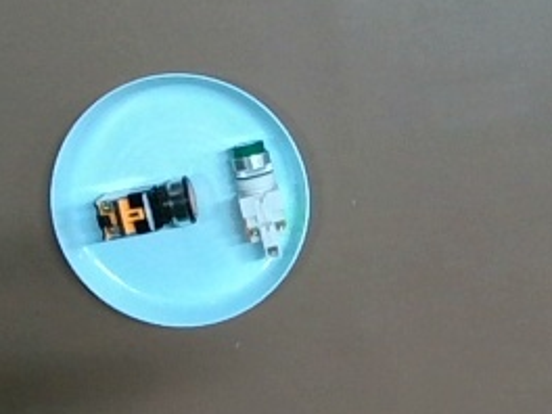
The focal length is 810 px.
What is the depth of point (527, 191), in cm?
59.9
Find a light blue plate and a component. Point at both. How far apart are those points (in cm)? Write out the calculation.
Light blue plate: at (164, 128), depth ~ 58.2 cm
Component: at (141, 212), depth ~ 56.8 cm
Offset in the image plane ~ 6.2 cm
Depth offset = 58.2 - 56.8 = 1.4 cm
Total distance = sqrt(offset in the image plane**2 + depth offset**2) = sqrt(6.2**2 + 1.4**2) = 6.4 cm
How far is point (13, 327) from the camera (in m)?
0.62
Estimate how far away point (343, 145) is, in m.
0.59
